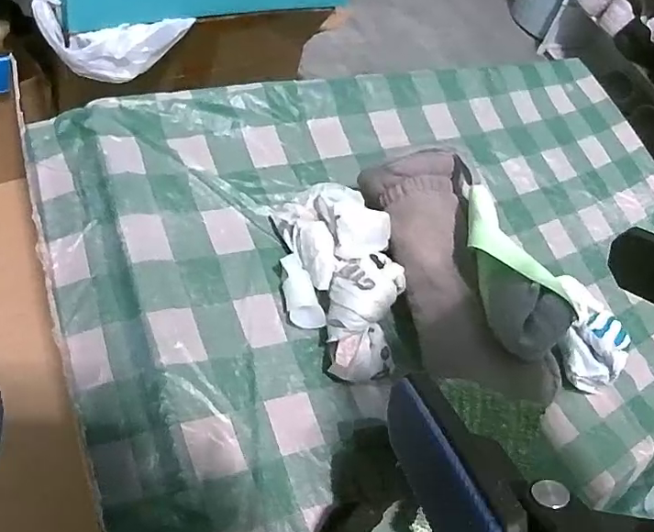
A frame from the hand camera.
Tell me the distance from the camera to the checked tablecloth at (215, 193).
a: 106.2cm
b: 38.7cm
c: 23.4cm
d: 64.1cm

b

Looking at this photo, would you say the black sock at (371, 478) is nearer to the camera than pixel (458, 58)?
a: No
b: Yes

b

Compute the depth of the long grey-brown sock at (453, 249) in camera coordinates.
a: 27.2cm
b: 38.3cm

b

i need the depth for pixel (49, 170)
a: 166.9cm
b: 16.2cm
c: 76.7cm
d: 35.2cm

d

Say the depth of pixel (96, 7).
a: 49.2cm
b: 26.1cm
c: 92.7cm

a

